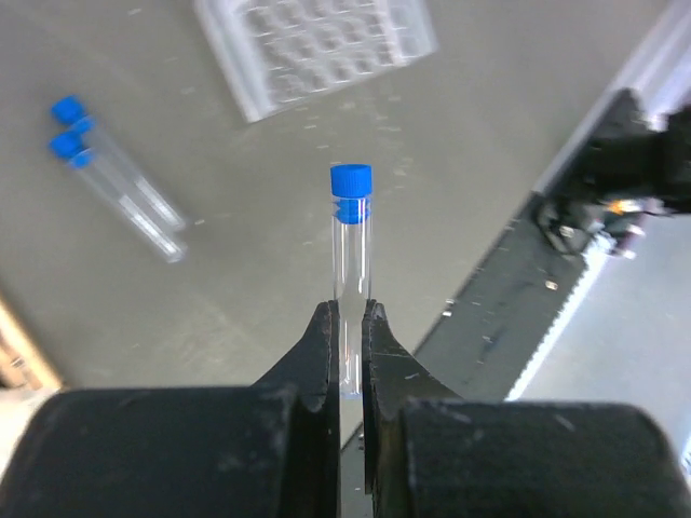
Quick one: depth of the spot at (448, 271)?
~14.2in
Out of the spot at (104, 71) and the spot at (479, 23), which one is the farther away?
the spot at (479, 23)
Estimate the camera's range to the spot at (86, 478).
~1.2in
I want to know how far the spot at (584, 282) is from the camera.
~17.6in
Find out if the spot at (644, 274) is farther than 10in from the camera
yes
